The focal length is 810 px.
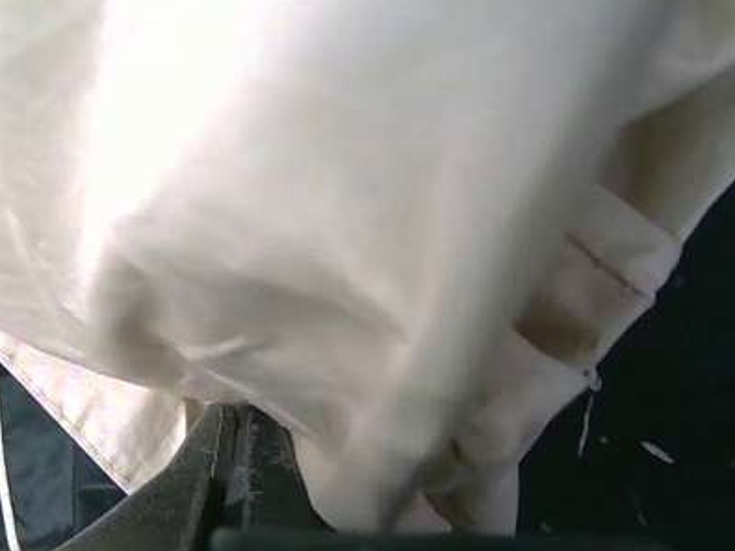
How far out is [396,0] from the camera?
0.085m

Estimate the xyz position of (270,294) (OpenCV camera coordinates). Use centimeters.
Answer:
(-1.2, 0.2, 10.1)

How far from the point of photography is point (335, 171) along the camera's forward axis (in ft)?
0.305

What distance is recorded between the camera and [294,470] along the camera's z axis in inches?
4.18

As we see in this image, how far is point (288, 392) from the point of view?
0.354 ft

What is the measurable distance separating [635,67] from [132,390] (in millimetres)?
118

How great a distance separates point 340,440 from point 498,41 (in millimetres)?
54

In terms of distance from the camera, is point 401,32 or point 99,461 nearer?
point 401,32

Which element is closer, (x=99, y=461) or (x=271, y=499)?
(x=271, y=499)

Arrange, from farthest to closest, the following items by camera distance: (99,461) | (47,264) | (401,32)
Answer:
(99,461) > (47,264) > (401,32)

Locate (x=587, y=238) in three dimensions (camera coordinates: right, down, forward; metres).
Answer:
(0.026, -0.004, 0.102)

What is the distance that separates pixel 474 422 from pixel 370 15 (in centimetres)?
5.3

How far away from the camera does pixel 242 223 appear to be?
0.317 feet

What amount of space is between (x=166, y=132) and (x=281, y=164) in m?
0.016

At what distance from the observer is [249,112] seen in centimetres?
9.2

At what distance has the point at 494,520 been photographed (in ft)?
0.391

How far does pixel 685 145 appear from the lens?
0.323 feet
